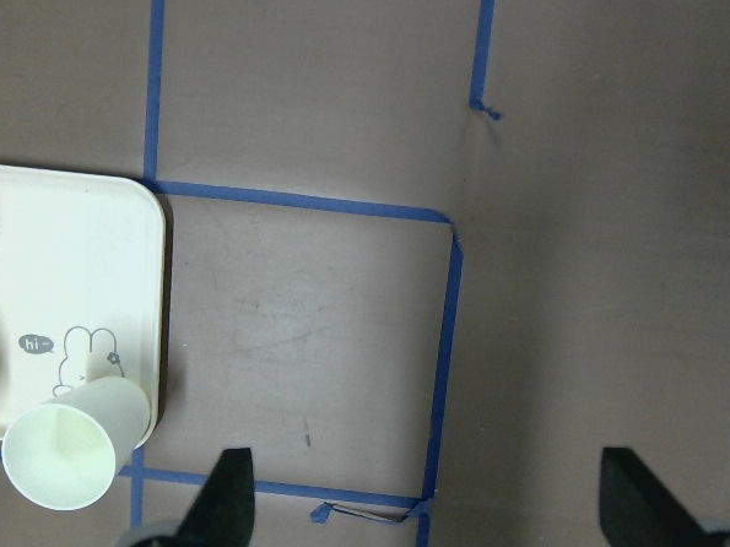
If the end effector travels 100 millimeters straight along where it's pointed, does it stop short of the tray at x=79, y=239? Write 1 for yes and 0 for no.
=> 1
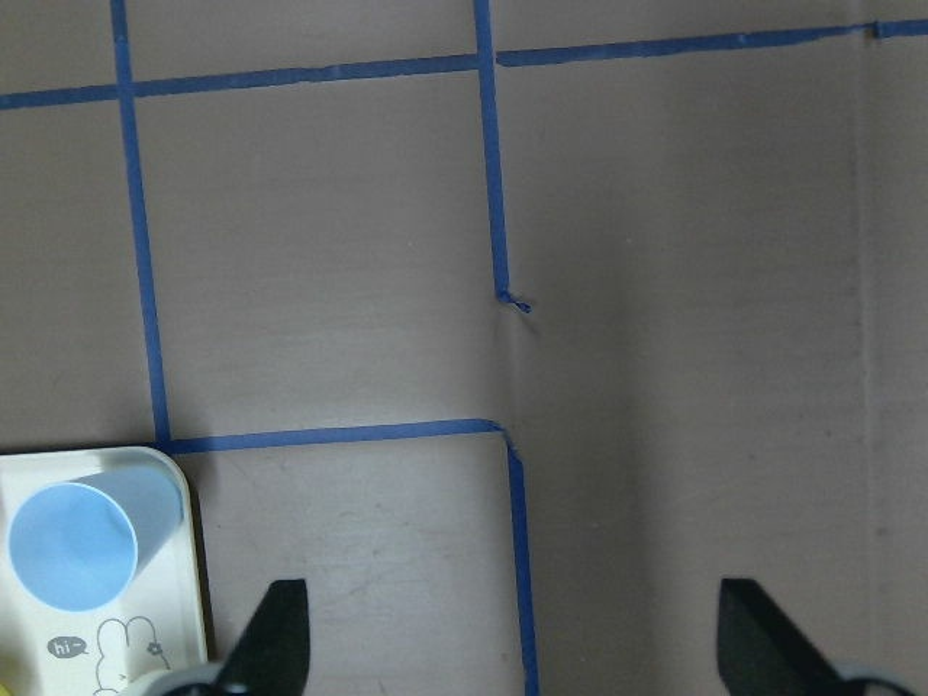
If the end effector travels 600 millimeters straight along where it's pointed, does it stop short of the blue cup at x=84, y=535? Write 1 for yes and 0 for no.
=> 0
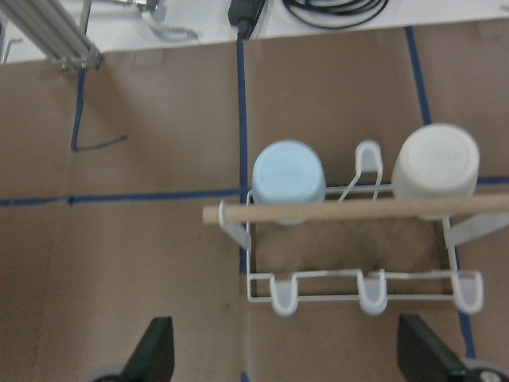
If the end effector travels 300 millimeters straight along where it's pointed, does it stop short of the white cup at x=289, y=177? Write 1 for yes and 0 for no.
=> 0
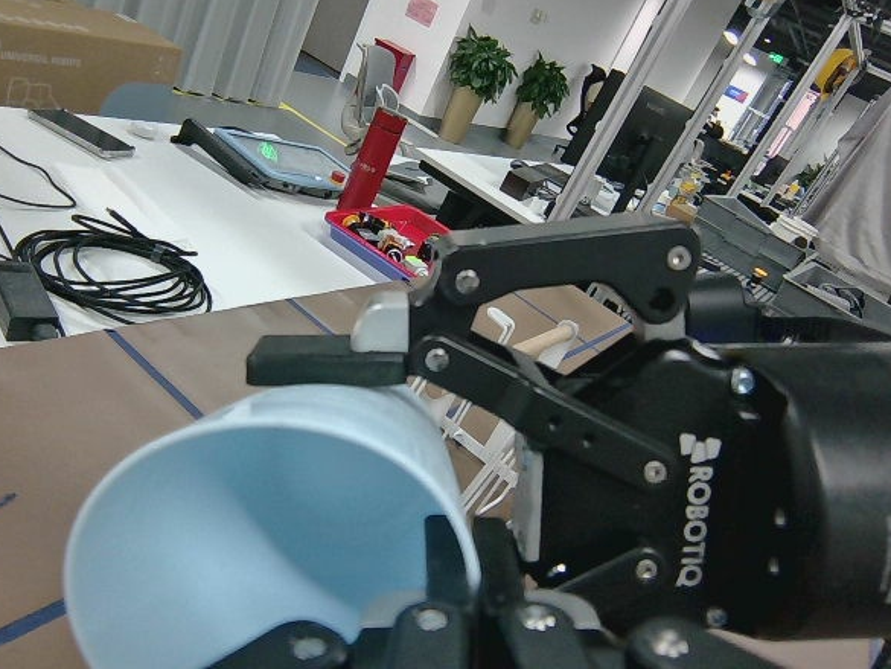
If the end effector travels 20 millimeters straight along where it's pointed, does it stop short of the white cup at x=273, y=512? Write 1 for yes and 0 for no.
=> 1
